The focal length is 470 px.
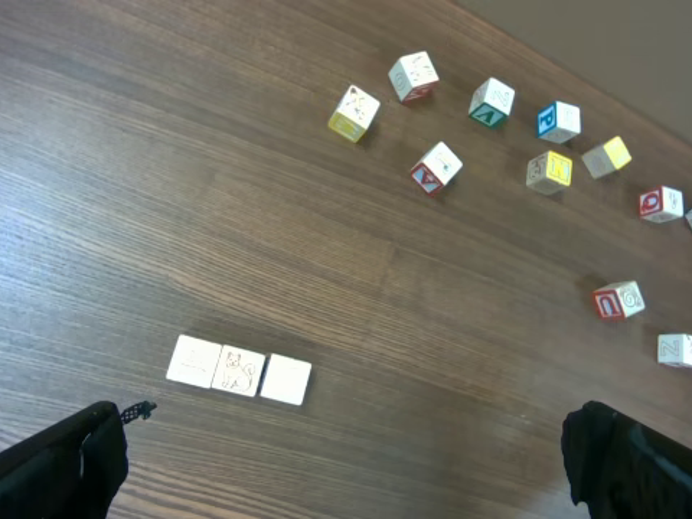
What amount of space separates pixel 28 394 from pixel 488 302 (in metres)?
0.365

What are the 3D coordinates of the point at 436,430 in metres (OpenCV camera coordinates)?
(0.076, 0.144, 0.392)

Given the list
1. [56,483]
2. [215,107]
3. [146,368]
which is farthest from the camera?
[215,107]

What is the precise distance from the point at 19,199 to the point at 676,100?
650 millimetres

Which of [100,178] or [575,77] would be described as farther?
[575,77]

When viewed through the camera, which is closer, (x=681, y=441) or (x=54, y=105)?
(x=54, y=105)

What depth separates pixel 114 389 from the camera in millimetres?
323

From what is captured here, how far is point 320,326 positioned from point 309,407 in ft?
0.206

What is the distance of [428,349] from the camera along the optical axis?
0.404 m

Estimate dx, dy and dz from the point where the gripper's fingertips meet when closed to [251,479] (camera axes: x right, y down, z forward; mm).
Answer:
(-69, 126, 244)

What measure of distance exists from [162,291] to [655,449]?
1.077 ft

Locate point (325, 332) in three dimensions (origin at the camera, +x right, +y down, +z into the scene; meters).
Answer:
(-0.017, 0.059, 0.378)

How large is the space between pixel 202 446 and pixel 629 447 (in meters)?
0.313

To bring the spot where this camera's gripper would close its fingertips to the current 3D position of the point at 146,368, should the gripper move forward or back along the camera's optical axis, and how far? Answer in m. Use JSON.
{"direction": "forward", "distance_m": 0.236}

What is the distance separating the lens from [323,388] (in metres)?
0.369

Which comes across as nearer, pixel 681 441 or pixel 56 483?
pixel 56 483

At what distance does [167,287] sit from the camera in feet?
1.135

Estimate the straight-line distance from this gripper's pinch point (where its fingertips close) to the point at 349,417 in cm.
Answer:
29.0

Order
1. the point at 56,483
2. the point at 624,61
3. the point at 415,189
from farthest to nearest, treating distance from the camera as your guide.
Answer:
the point at 624,61
the point at 415,189
the point at 56,483

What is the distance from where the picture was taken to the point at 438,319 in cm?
41.3

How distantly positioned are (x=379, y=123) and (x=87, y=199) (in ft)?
0.822

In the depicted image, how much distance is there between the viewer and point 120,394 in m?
0.323

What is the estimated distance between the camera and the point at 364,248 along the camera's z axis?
403 mm

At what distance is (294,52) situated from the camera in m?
0.417

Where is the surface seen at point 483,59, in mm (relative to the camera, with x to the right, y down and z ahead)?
(145, -210, 487)

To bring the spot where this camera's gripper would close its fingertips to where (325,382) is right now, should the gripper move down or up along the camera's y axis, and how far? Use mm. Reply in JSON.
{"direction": "down", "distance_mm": 63}

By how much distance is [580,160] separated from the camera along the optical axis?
50.5 centimetres
